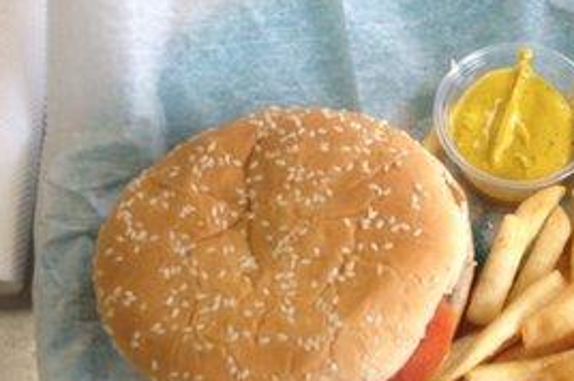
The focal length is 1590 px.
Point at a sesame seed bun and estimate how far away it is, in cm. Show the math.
Location: (279, 262)
Edges: (103, 322), (463, 202)
Size in the image = √((463 - 103)² + (322 - 202)²) = 379 px
Physical size ≈ 11.8 cm
Distance from the camera = focal length · physical size / size in the image = 1590 · 11.8 / 379 = 49.5 cm
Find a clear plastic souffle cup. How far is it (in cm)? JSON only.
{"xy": [506, 61], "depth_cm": 57.0}
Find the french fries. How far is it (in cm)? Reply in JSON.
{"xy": [557, 358], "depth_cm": 49.7}
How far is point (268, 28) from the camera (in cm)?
56.4
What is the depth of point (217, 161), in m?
0.509
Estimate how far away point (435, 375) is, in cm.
50.4
